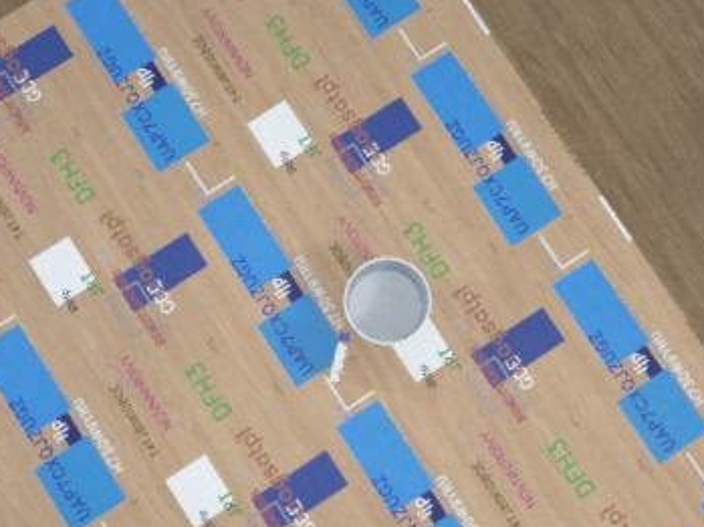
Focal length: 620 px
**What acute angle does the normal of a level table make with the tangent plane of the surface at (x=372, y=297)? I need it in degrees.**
90

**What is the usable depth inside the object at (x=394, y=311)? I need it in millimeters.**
53

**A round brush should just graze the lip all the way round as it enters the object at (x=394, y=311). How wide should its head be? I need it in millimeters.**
71

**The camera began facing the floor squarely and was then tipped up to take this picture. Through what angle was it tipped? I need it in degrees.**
9

